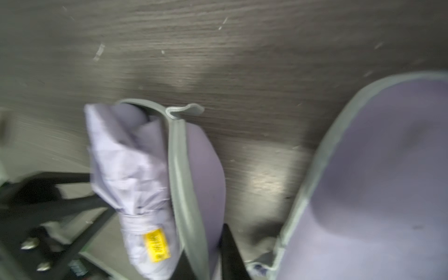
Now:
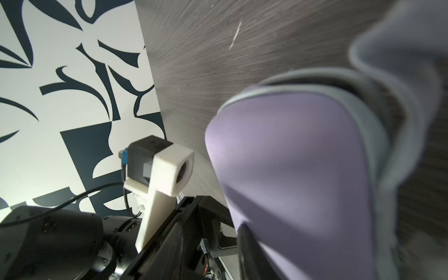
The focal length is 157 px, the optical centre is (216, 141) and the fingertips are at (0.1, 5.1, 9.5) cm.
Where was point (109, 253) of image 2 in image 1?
out of view
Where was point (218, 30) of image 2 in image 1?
[81, 42]
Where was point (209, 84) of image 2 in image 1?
[75, 86]
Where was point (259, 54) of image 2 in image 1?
[120, 72]
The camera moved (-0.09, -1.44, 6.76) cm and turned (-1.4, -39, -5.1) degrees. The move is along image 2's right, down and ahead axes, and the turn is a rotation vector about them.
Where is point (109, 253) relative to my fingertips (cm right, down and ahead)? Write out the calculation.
Match in image 1: out of view, so can't triangulate
Estimated depth ≈ 16.3 cm
Right of the camera ≈ -11.1 cm
Down from the camera ≈ 10.9 cm
Offset = (right, down, depth) − fingertips = (-11.1, 10.9, 16.3) − (0.1, 5.1, 9.5) = (-11.2, 5.8, 6.8) cm
Would the fingertips close on that exact spot? no
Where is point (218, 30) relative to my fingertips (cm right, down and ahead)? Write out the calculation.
Match in image 1: (81, 42)
Lens distortion: small
Corrected for the turn = (81, 42) rotated by (1.4, 39, 5.1) degrees = (217, 56)
Parallax in y = 56 − 30 = 26 px
Pixels from centre = 56 − 141 = -85 px
Depth = (focal length × move down − pixels from centre × move ahead) / parallax = (157 × (-1.44) − (-85) × 6.76) / 26 = (-226.08 − (-574.6)) / 26 = 348.52 / 26 = 13.4 cm
Right of the camera ≈ 0.2 cm
Down from the camera ≈ -8.8 cm
Offset = (right, down, depth) − fingertips = (0.2, -8.8, 13.4) − (0.1, 5.1, 9.5) = (0.1, -13.9, 3.9) cm
Would the fingertips close on that exact spot? no
